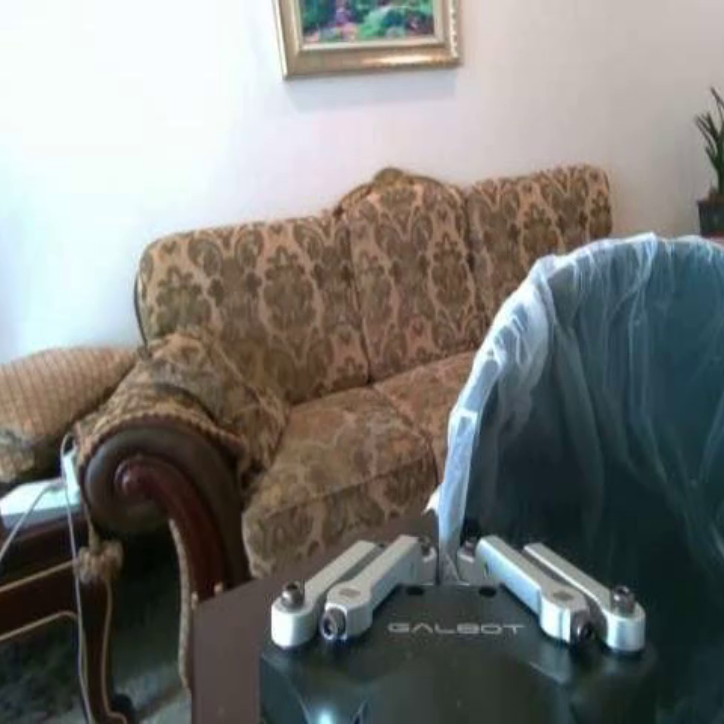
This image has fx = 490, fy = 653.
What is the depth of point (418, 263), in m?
2.018
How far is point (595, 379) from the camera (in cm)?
26.7
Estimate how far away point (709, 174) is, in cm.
301.3
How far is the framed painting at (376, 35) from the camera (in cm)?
223.0
